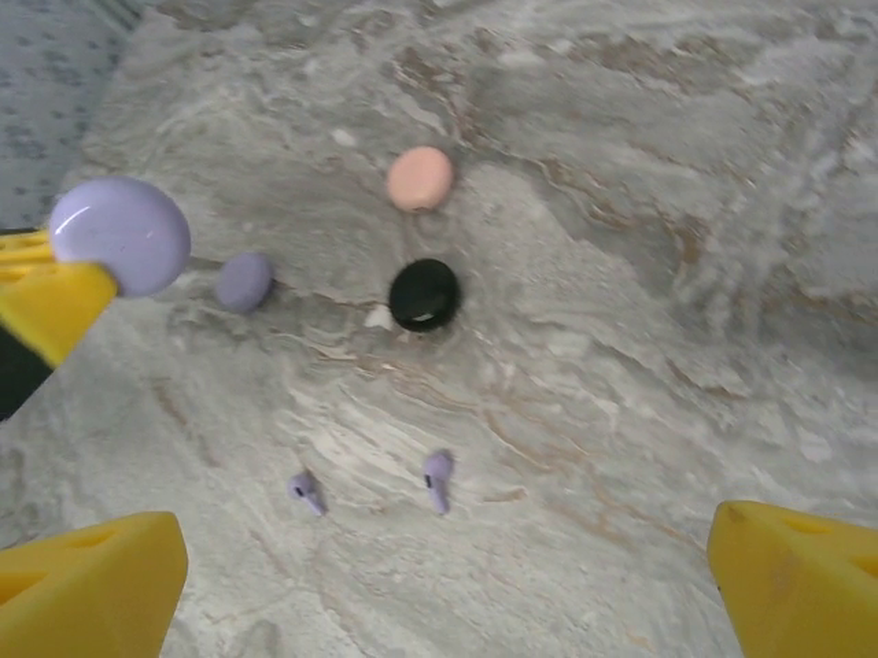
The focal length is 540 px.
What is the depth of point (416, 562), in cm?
30.3
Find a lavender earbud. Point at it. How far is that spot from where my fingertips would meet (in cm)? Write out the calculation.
Where the fingertips would meet: pixel (447, 531), depth ≈ 9.4 cm
Lavender earbud: pixel (441, 465), depth ≈ 31.0 cm
Forward = object depth - fingertip depth = 31.0 - 9.4 = 21.6 cm
Right of the fingertips ≈ -0.1 cm
Down from the fingertips ≈ 4.4 cm
Straight-line distance = √(forward² + right² + down²) = √(21.6² + (-0.1)² + 4.4²) = 22.0 cm
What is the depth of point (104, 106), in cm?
67.7
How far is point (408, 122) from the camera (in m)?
0.425
